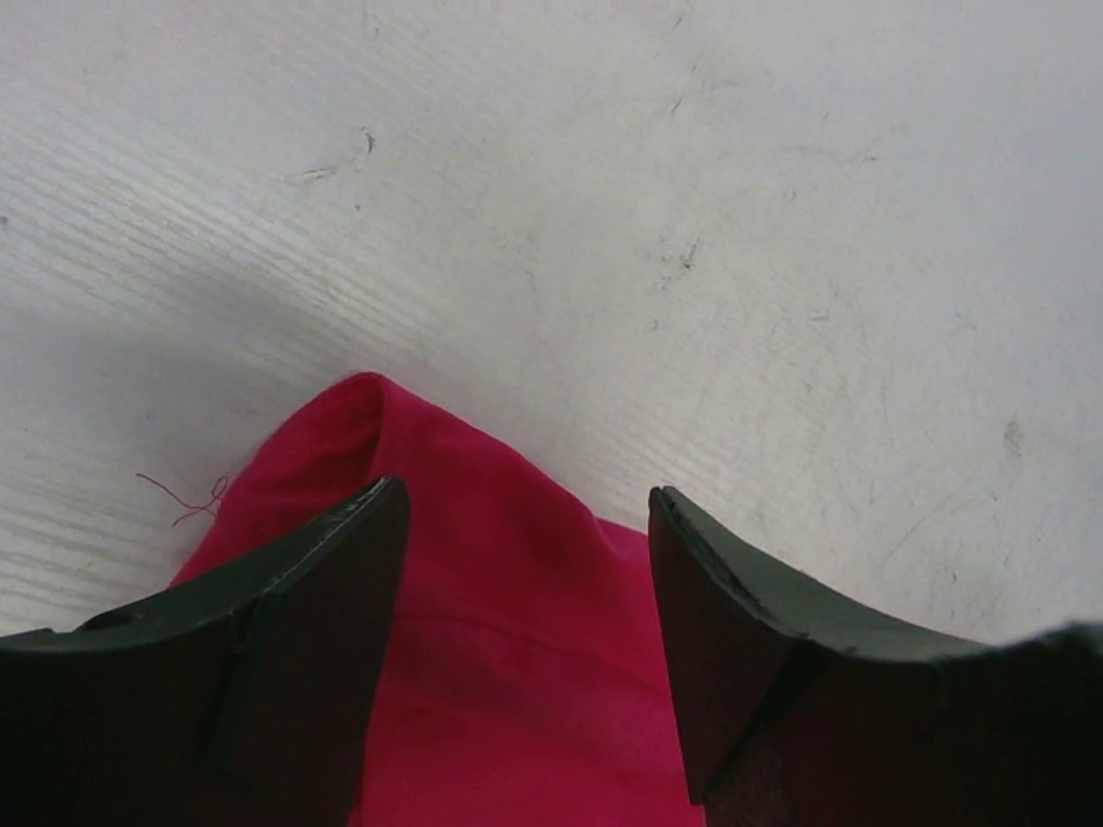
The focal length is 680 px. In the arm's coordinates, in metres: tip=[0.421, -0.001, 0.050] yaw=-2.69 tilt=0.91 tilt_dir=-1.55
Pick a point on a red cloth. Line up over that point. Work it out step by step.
Red cloth: pixel (523, 714)
Going straight down, the gripper lands at: (476, 478)
Offset right in the image ≈ 0.016 m
Offset up in the image ≈ -0.071 m
Image right, in the arm's axes = (cos(yaw), sin(yaw)) = (cos(-2.69), sin(-2.69)) = (-0.900, -0.436)
Image up, in the arm's axes = (-sin(yaw), cos(yaw)) = (0.436, -0.900)
Move = offset right × image right + offset up × image up = 0.016 × (-0.900, -0.436) + (-0.071) × (0.436, -0.900) = (-0.045, 0.057) m
New position = tip + move = (0.421, -0.001) + (-0.045, 0.057) = (0.376, 0.056) m
Length of the move = √((-0.045)² + 0.057²) = 0.073 m
Lined up to begin with (within 0.02 m)? 0.073 ≥ 0.02, so no
